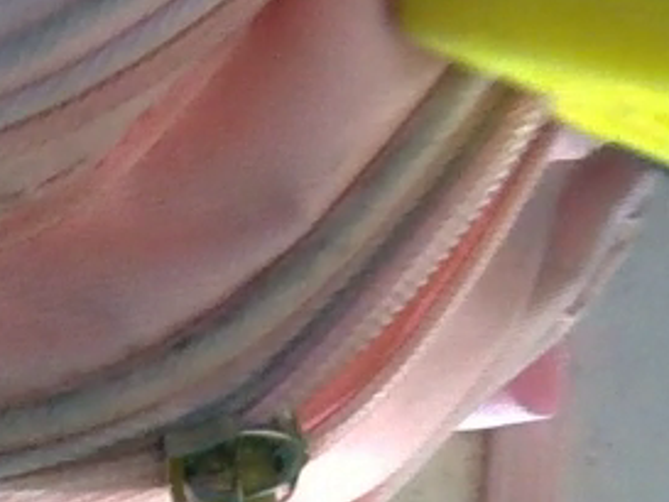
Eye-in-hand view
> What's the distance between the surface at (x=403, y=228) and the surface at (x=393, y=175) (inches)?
0.3 inches.
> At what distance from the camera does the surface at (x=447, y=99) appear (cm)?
10.8 centimetres.
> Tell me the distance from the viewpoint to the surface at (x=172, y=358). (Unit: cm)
10.4 centimetres.
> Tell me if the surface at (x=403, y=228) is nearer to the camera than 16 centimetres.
Yep.
